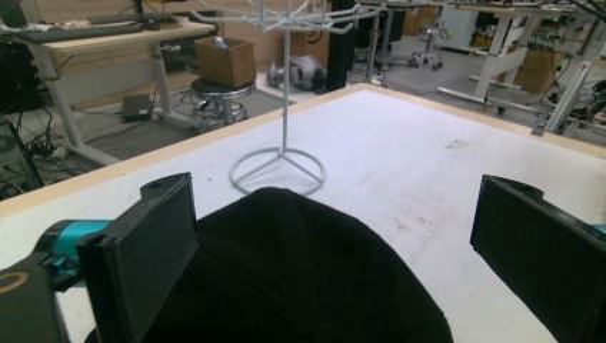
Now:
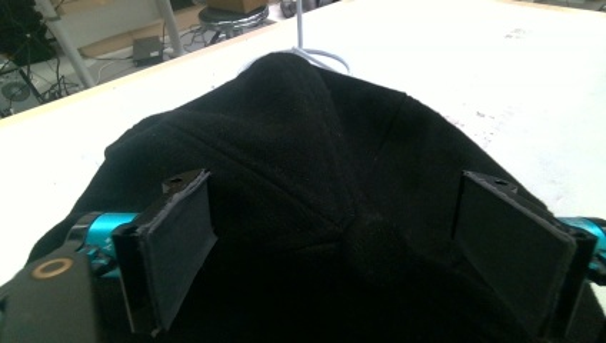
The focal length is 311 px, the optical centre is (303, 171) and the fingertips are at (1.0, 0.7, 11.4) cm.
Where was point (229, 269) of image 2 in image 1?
out of view
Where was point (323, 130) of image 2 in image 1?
[300, 263]
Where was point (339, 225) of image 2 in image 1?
[307, 329]
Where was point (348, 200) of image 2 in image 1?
[313, 313]
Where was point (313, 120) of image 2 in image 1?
[294, 257]
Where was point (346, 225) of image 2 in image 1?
[312, 328]
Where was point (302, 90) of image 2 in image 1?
[287, 230]
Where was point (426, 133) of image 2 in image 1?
[370, 252]
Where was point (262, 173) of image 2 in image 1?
[263, 293]
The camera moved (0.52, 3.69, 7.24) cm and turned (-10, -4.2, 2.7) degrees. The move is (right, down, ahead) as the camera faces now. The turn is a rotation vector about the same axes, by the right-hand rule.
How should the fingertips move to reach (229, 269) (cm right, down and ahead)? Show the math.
Same point in image 1: out of view, so can't triangulate
Estimated depth ≈ 10.3 cm
Right of the camera = (x − centre x) × depth / focal length = (229 − 303) × 10.3 / 311 = -2.5 cm
Down from the camera = (y − centre y) × depth / focal length = (269 − 171) × 10.3 / 311 = 3.2 cm
Offset = (right, down, depth) − fingertips = (-2.5, 3.2, 10.3) − (1.0, 0.7, 11.4) = (-3.5, 2.5, -1.1) cm
Between the fingers? no
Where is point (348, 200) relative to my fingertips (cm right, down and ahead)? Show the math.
Same point in image 1: (313, 313)
Lens distortion: small
With the camera's turn undone = (313, 313) rotated by (10, 4.2, -2.7) degrees = (340, 251)
Shift in y = 251 − 200 = 51 px
Pixels from centre = 251 − 171 = 80 px
Depth = (focal length × move down − pixels from centre × move ahead) / shift = (311 × 3.69 − 80 × 7.24) / 51 = (1147.59 − 579.2) / 51 = 568.39 / 51 = 11.1 cm
Right of the camera = (x − centre x) × depth / focal length = (348 − 303) × 11.1 / 311 = 1.6 cm
Down from the camera = (y − centre y) × depth / focal length = (200 − 171) × 11.1 / 311 = 1.0 cm
Offset = (right, down, depth) − fingertips = (1.6, 1.0, 11.1) − (1.0, 0.7, 11.4) = (0.6, 0.3, -0.3) cm
Between the fingers? yes
